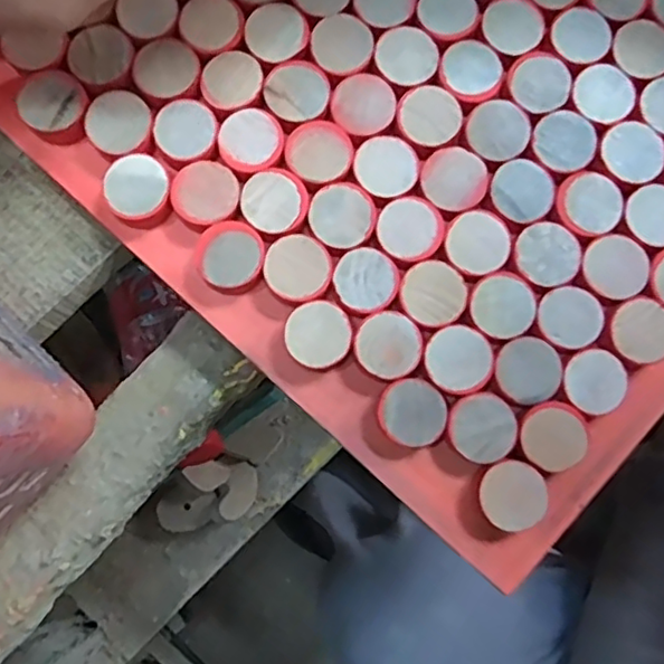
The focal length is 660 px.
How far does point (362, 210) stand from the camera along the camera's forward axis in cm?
22.0

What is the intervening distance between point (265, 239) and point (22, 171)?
3.67 inches

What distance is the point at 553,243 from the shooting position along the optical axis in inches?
8.63

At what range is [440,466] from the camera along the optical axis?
221 mm

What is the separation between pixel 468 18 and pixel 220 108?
0.299 ft

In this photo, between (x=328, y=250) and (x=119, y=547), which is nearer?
(x=328, y=250)

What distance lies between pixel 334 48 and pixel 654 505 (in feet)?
0.79

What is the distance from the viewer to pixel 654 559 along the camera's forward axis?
290 mm

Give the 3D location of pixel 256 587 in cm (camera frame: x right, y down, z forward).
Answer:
(-9.0, 30.4, 78.9)

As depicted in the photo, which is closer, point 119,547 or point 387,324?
point 387,324

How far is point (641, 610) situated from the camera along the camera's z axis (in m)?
0.28

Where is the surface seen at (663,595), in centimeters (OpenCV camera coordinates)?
(13.9, 11.0, 27.8)

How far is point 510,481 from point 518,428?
0.02 meters

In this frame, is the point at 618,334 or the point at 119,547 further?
the point at 119,547

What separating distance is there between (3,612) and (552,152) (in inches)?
9.78

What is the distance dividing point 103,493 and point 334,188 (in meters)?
0.14

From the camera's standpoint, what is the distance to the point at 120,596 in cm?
50.6

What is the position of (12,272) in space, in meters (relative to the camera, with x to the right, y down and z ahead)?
(-0.111, -0.021, 0.230)

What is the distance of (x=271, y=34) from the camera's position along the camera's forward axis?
8.97 inches

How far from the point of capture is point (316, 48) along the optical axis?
22.7cm

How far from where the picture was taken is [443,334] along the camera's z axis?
0.708 ft
